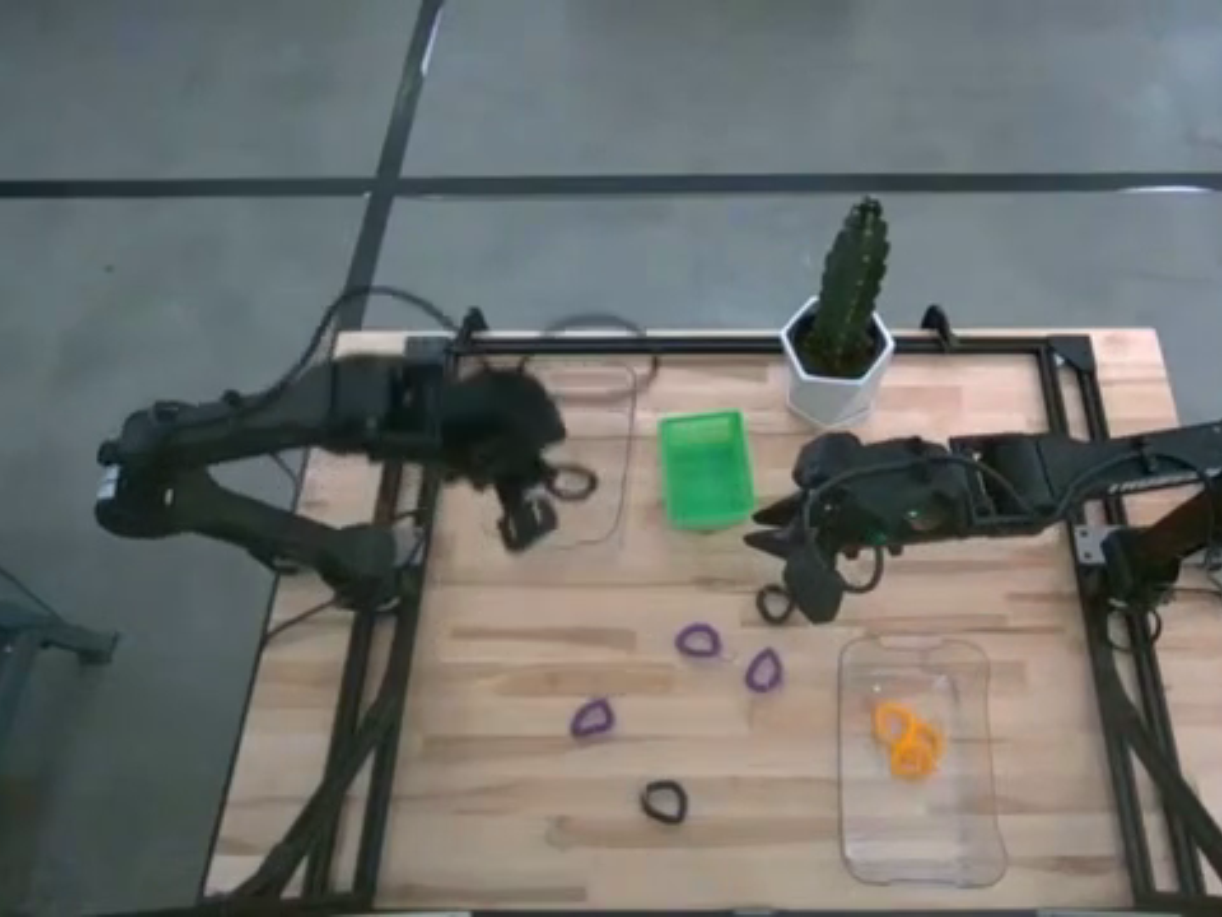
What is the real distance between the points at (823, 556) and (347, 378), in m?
0.40
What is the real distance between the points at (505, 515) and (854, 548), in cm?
32.1
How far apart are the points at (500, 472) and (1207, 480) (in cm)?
60.4
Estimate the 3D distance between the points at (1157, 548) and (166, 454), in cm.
92.8
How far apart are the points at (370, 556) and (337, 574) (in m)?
0.04
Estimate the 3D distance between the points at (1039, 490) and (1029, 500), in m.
0.01
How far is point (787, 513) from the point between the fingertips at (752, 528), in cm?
3.7
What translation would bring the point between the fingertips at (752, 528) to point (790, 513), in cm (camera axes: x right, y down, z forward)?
3.6, -1.5, -0.8
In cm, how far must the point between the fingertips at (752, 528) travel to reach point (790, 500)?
4.7
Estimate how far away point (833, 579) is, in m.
0.68
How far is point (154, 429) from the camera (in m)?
0.64
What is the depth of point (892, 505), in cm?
59.4
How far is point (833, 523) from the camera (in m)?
0.69
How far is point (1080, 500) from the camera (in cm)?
61.9
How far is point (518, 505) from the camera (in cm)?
75.1
